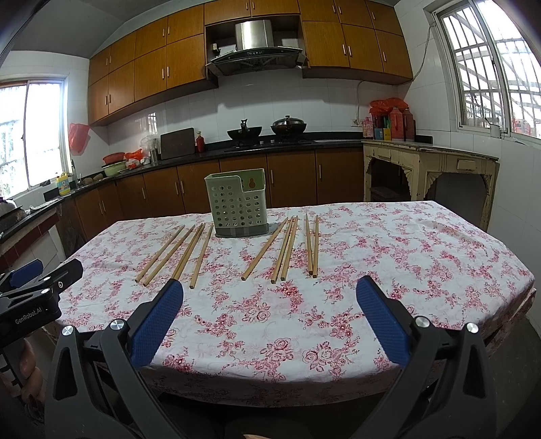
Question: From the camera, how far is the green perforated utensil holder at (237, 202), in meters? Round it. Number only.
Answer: 0.46

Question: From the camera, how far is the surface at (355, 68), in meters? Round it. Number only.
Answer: 1.43

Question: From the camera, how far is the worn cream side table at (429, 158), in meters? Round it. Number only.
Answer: 0.76

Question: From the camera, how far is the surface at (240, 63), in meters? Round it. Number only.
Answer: 1.53

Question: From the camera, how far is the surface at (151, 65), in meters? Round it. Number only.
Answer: 1.41

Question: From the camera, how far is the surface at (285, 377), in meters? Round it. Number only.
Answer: 0.17

